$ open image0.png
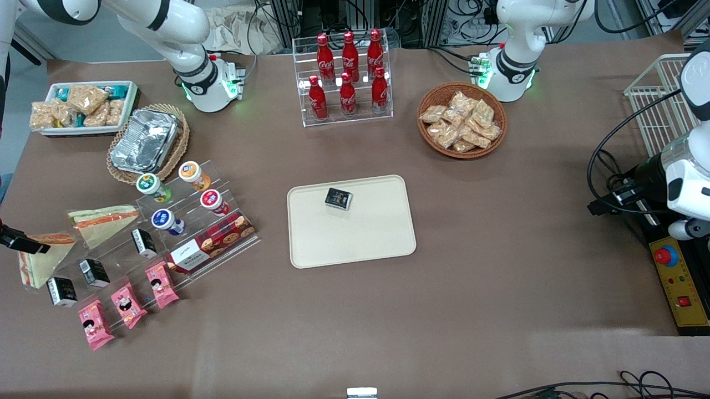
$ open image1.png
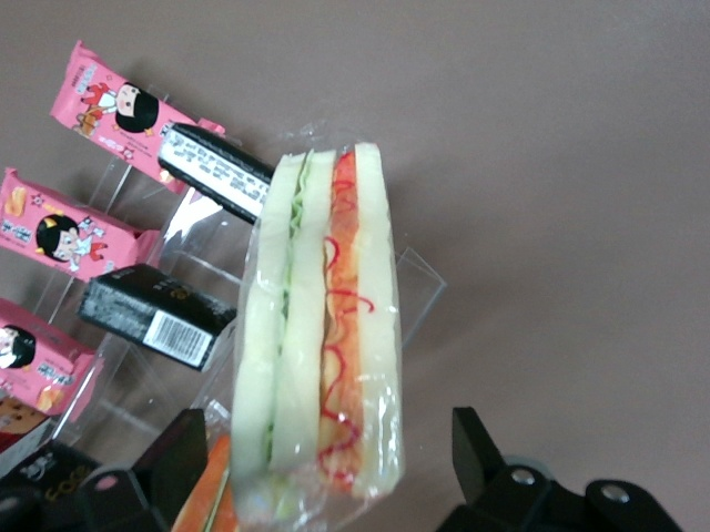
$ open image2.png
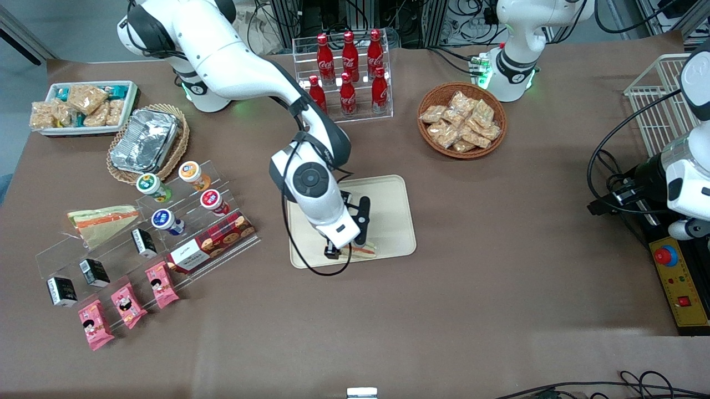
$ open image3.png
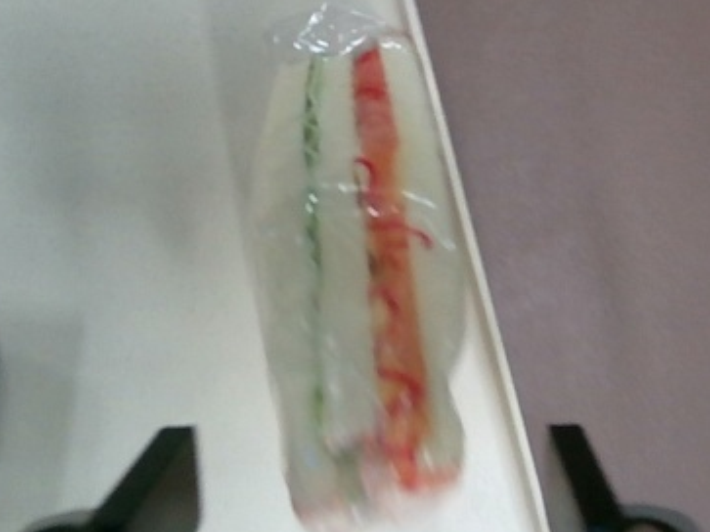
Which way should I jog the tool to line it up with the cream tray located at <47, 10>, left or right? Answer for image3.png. left
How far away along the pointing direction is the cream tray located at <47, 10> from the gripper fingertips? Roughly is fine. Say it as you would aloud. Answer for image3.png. four inches
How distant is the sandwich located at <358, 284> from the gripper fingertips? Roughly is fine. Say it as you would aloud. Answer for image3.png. two inches
